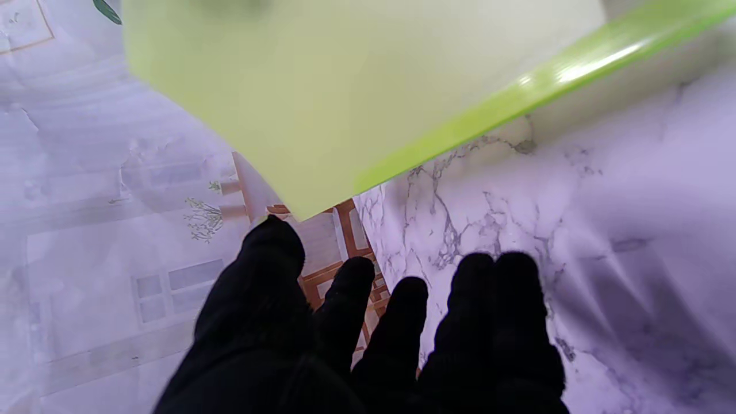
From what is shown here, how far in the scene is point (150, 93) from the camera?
67.1 cm

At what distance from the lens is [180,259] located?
1.936ft

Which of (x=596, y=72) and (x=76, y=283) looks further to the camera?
(x=76, y=283)

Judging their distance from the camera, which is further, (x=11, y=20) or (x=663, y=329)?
(x=11, y=20)

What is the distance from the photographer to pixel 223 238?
627mm

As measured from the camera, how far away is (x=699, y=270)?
11.6cm

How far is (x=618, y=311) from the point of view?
5.91 inches

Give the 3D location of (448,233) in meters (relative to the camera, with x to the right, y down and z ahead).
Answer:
(0.077, 0.012, 0.277)

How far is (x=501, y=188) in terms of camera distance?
20.4cm

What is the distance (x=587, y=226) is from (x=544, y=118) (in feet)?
0.193

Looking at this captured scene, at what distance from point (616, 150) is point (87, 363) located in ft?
2.279

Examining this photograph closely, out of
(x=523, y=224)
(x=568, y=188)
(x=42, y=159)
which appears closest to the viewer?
(x=568, y=188)

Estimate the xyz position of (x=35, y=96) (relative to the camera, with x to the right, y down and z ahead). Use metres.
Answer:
(-0.652, -0.246, 0.615)

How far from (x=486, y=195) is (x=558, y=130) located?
0.070m

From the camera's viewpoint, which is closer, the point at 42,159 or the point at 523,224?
the point at 523,224

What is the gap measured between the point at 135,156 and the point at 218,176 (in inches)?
6.33

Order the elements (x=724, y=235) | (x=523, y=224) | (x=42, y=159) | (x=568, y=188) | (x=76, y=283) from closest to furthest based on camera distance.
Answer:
(x=724, y=235), (x=568, y=188), (x=523, y=224), (x=76, y=283), (x=42, y=159)

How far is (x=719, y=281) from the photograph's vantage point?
11.1 centimetres

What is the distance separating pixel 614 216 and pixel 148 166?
739 mm

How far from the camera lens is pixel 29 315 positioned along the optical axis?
0.486 metres

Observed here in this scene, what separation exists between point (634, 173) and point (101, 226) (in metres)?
0.732

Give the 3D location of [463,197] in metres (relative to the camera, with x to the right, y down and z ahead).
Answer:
(0.079, -0.017, 0.244)

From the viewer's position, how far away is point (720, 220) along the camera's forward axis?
10.6 centimetres
